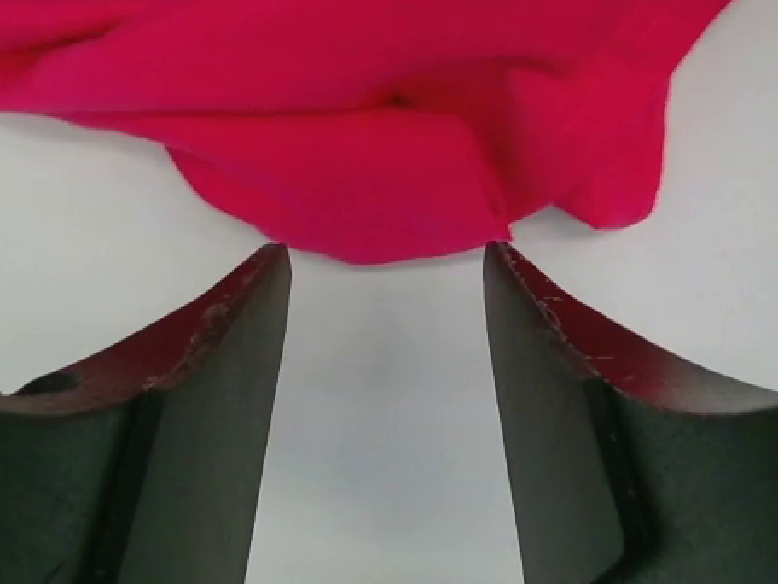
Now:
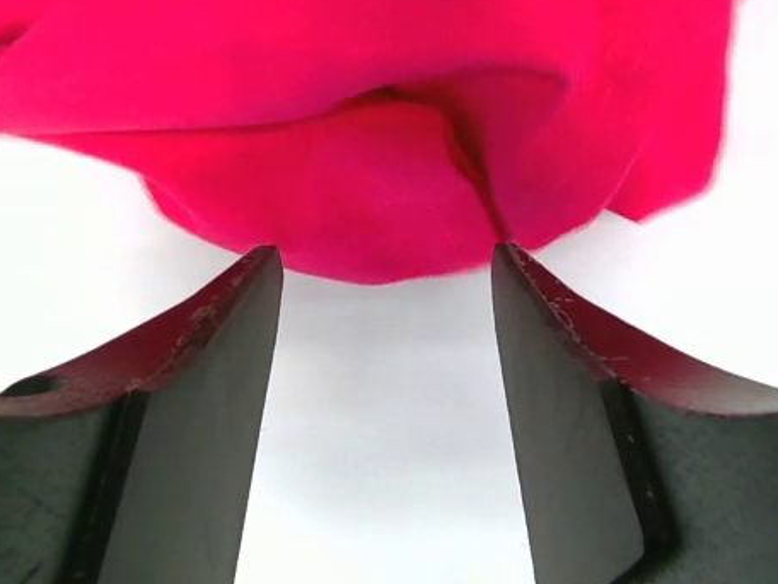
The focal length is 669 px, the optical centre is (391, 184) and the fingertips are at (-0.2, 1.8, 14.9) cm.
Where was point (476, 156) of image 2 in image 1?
[479, 149]
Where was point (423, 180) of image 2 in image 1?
[433, 165]
